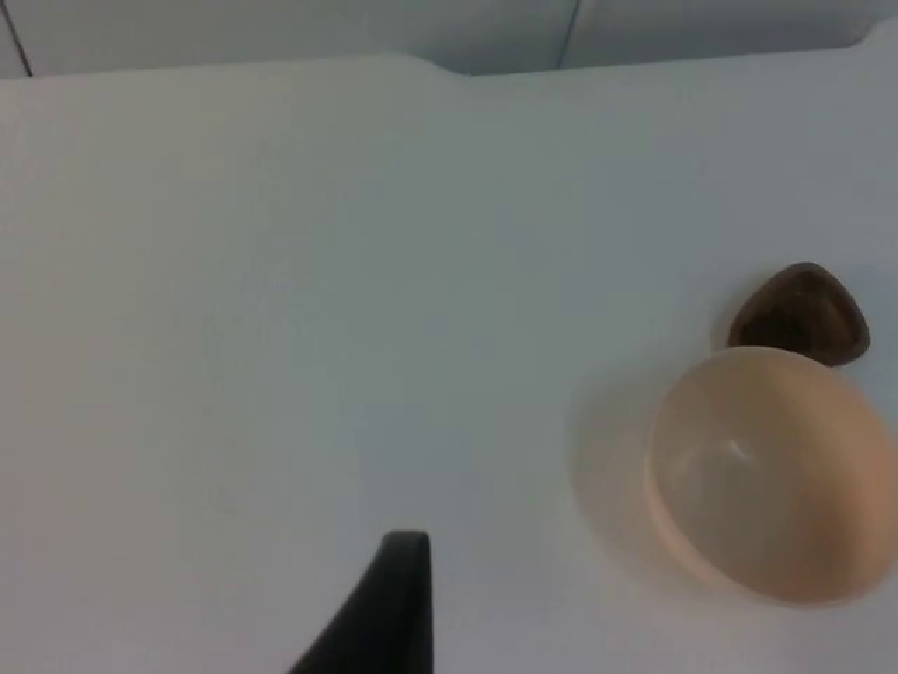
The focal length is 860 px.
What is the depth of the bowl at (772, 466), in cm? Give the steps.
Physical span ≈ 14.0 cm
Edges: (771, 348), (771, 598)
Span in pixels = 598 − 348 = 250 px
Distance = focal length × physical span ÷ span in pixels = 860 × 14.0 ÷ 250 = 48.2 cm
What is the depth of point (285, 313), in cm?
54.6
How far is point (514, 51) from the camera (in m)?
0.678
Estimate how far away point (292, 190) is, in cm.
59.1
